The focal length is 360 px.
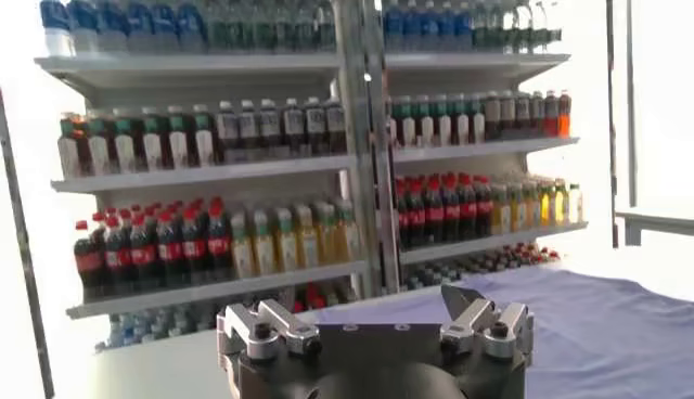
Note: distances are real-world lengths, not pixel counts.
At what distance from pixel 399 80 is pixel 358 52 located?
0.447m

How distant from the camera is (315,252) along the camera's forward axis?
1177mm

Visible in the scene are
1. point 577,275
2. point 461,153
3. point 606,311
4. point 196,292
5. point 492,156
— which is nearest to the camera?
point 606,311

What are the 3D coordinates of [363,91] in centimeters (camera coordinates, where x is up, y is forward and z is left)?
(34.9, 109.9, -5.2)

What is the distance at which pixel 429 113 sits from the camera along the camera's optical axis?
1321 mm

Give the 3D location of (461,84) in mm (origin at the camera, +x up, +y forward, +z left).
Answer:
(564, 1661, -533)

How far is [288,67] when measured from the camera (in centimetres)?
115.7

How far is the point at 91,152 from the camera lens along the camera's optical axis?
1019 millimetres

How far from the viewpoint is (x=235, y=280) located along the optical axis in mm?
1101

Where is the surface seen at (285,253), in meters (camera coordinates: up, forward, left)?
(-0.153, 1.152, 0.197)

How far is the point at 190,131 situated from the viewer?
3.583ft

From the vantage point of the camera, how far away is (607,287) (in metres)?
0.647

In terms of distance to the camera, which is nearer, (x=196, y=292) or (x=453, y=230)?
(x=196, y=292)

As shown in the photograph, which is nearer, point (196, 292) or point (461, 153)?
point (196, 292)

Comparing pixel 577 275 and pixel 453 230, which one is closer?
pixel 577 275

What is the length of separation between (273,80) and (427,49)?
58.8cm

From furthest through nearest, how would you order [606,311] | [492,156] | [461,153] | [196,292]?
[492,156]
[461,153]
[196,292]
[606,311]

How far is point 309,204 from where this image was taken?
128.6 centimetres

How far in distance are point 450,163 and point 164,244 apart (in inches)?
48.83

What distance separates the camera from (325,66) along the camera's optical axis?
1172 millimetres

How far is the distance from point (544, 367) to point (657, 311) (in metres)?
0.265

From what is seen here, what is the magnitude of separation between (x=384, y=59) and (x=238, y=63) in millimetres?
486

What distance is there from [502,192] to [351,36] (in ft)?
2.595
